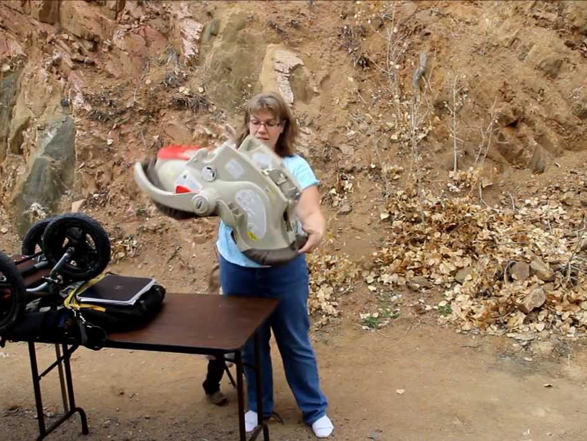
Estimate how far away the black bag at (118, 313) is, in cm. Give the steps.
Endpoints: (83, 317), (165, 289)
Actual size: about 37.9 cm
Size in pixels = sqrt((165 - 83)^2 + (317 - 289)^2) = 87 px
Focal length: about 570 px
Depth = focal length * actual size / size in pixels = 570 * 37.9 / 87 = 248.3 cm
